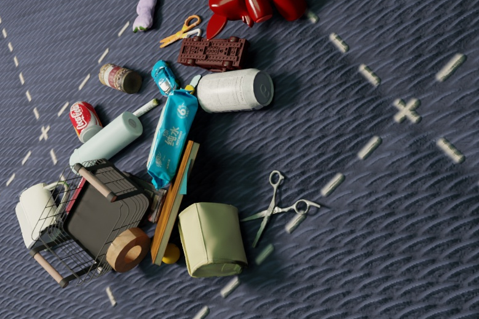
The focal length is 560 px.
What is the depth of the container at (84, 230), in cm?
118.3
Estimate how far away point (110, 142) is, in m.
1.29
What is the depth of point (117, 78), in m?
1.33
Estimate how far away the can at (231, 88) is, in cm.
108.4
